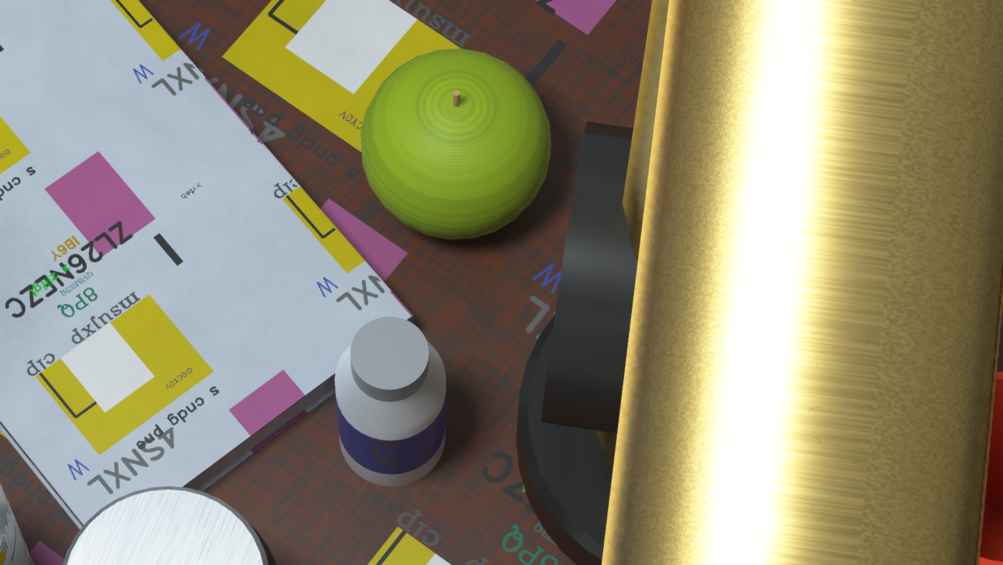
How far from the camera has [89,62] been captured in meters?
1.23

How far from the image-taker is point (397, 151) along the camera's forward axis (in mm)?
1175

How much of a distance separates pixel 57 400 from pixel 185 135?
0.13m

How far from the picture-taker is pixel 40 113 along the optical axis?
4.014 feet

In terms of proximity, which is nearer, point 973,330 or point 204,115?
point 973,330

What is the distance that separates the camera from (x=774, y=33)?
2.118 feet

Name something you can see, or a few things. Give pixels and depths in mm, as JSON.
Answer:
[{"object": "bottle", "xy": [391, 403], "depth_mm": 1116}]

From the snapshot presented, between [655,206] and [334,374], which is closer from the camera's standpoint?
[655,206]

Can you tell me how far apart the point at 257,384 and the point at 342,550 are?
2.96 inches

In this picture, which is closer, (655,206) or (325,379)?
(655,206)

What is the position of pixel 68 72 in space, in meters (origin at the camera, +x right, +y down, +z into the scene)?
(-0.183, -0.089, 1.231)

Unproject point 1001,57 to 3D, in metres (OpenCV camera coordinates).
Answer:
(0.113, -0.051, 0.657)

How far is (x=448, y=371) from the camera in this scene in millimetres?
1205

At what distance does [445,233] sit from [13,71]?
0.20 m

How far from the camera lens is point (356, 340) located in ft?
3.64

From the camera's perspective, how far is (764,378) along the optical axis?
62.7 centimetres

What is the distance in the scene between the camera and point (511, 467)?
1.19 m

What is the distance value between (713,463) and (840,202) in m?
0.06
